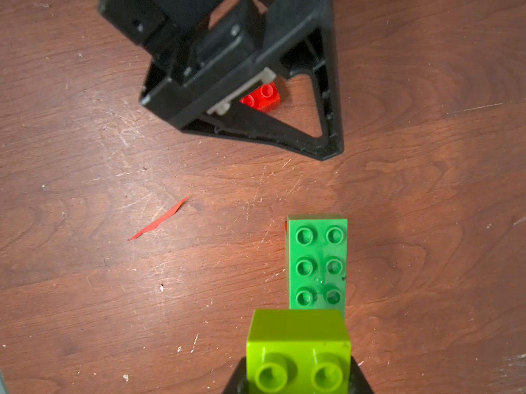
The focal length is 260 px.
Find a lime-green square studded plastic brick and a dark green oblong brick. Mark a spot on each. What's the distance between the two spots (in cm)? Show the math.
Lime-green square studded plastic brick: pixel (298, 342), depth ≈ 8.0 cm
Dark green oblong brick: pixel (317, 265), depth ≈ 14.1 cm
Difference across the image ≈ 1.7 cm
Depth difference = 14.1 − 8.0 = 6.1 cm
Total distance = √(difference across the image² + depth difference²) = √(1.7² + 6.1²) = 6.3 cm
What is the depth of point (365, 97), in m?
0.219
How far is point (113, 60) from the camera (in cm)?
20.0
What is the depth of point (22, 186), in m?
0.210
